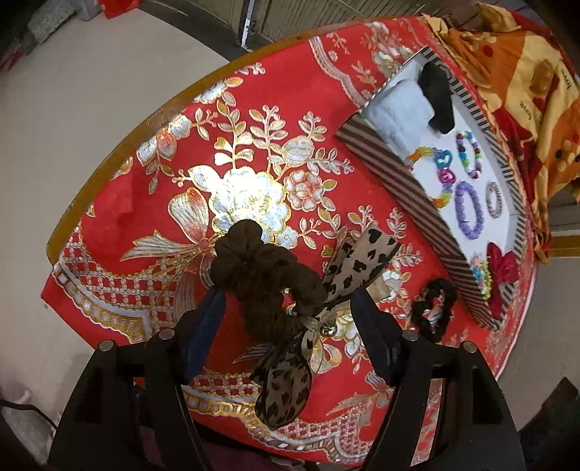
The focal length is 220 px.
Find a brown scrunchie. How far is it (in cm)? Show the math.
Location: (252, 269)
Edge pixels: (239, 305), (290, 252)
Apparent size = sqrt((290 - 239)^2 + (305 - 252)^2) = 74 px
Actual size: about 4.3 cm
Depth = focal length * actual size / apparent size = 220 * 4.3 / 74 = 12.8 cm
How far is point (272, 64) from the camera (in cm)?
13.6
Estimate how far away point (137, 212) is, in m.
0.119
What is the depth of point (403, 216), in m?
0.174
